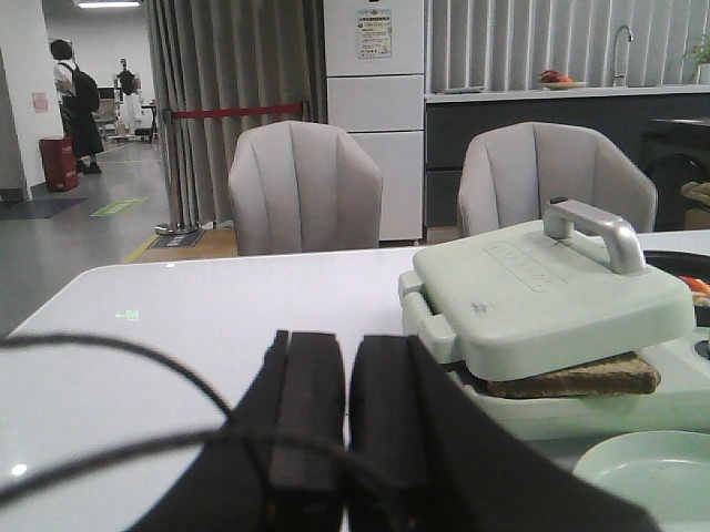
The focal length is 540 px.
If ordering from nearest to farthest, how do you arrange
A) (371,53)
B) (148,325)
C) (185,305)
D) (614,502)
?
(614,502)
(148,325)
(185,305)
(371,53)

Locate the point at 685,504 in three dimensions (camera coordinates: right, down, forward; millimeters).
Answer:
(213, 171, 354)

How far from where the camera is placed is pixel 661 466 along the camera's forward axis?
1.271 feet

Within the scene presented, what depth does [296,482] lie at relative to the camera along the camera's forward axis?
73mm

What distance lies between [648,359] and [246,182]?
136.5 centimetres

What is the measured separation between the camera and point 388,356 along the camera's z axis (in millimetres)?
108

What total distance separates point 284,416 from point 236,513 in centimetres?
2.3

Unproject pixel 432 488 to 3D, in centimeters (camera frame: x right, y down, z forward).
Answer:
(1.1, 3.4, 7.6)

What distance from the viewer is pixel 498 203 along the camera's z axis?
4.617 ft

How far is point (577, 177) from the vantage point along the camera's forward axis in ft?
4.623

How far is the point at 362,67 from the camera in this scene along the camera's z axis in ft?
10.616

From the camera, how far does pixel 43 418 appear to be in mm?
479

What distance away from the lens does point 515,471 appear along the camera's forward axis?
0.068 meters

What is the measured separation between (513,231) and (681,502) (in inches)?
11.57

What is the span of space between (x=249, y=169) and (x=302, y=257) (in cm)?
84.3

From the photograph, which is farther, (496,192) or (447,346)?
(496,192)

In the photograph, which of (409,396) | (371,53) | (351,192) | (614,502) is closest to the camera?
(614,502)

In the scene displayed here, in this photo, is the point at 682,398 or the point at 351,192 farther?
the point at 351,192

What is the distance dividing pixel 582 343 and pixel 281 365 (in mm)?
325

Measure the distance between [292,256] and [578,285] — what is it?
1.834 ft

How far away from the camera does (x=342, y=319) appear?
2.166ft

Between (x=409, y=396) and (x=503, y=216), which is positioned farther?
(x=503, y=216)

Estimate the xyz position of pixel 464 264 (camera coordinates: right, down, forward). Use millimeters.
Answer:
(104, 22, 520)
